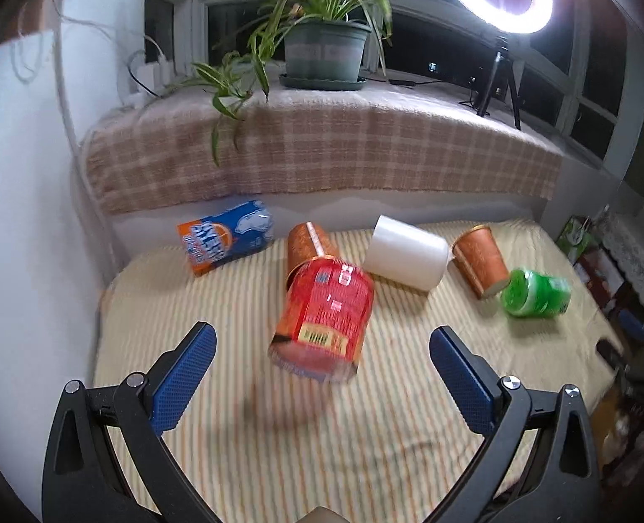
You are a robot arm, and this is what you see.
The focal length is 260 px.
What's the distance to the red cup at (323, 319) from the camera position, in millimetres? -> I'd estimate 195 millimetres.
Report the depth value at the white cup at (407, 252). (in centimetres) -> Maybe 28.5 centimetres.
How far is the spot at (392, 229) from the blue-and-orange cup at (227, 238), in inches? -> The distance is about 7.8 inches.
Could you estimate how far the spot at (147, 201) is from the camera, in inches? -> 11.7 inches.
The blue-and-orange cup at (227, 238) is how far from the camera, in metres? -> I'd say 0.301 metres.
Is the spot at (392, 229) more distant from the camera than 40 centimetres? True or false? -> false
